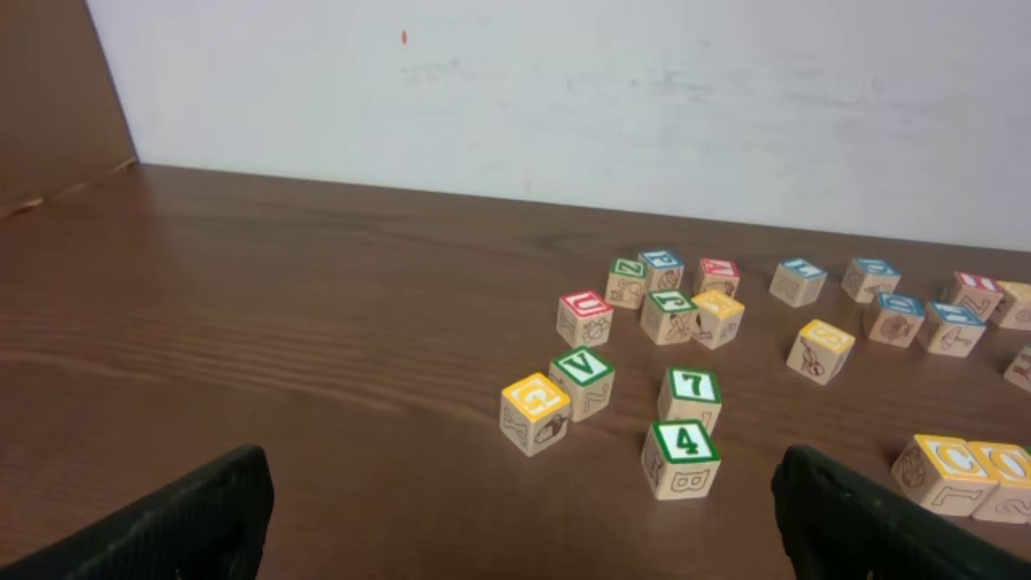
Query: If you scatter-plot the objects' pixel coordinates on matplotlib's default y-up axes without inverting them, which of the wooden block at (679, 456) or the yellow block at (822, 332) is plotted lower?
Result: The yellow block
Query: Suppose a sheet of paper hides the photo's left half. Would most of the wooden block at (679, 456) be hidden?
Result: No
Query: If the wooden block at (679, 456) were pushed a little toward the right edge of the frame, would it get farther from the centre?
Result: Yes
